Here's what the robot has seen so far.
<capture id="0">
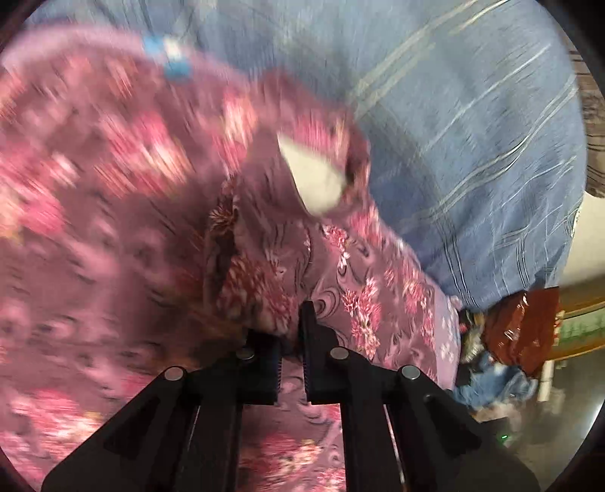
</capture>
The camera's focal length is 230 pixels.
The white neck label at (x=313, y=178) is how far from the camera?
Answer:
approximately 6.2in
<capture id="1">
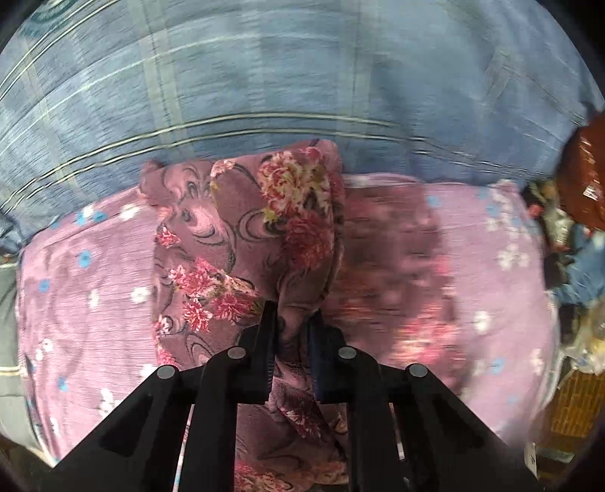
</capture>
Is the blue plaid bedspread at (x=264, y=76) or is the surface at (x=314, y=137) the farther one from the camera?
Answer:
the surface at (x=314, y=137)
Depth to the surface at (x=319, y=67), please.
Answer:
approximately 4.8in
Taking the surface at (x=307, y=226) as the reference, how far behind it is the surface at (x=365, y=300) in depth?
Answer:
approximately 3.1in
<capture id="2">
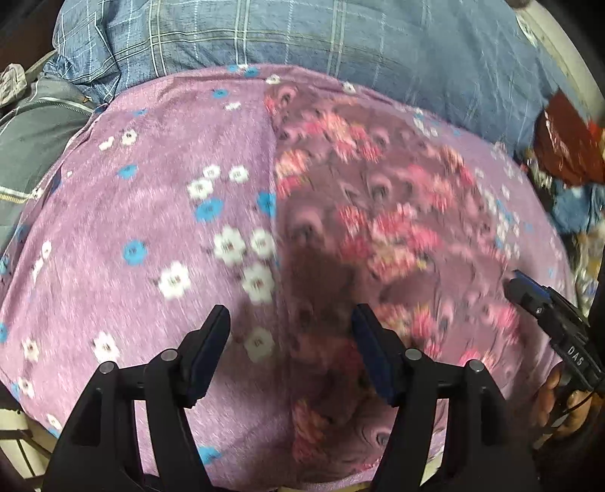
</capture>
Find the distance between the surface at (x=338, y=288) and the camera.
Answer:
approximately 4.9in
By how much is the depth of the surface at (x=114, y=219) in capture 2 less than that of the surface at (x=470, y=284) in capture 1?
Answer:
1.5in
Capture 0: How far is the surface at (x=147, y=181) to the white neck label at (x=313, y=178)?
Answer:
approximately 4.3in
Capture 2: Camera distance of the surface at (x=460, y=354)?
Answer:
approximately 4.4in
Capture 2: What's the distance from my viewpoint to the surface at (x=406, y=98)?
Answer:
approximately 12.9in
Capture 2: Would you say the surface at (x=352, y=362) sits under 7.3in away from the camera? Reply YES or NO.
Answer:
YES
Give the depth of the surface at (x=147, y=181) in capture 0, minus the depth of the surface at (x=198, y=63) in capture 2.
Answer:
-5.9in
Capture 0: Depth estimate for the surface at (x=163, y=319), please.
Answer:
approximately 4.1in
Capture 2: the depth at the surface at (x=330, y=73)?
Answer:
approximately 11.8in
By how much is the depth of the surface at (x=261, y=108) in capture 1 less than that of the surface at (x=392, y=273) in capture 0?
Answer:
2.9in
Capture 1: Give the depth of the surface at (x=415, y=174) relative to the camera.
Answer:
approximately 8.2in
